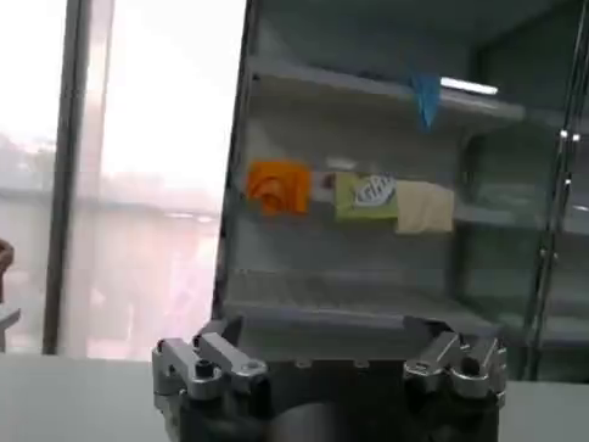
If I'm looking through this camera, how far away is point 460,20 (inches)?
It's roughly 58.3 in from the lens.
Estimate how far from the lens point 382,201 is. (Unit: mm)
Maybe 1192 mm.
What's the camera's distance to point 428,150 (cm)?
160.7 cm from the camera.
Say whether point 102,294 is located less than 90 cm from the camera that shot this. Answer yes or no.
no
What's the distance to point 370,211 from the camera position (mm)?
1180 mm or so.
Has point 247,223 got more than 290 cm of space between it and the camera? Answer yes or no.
no
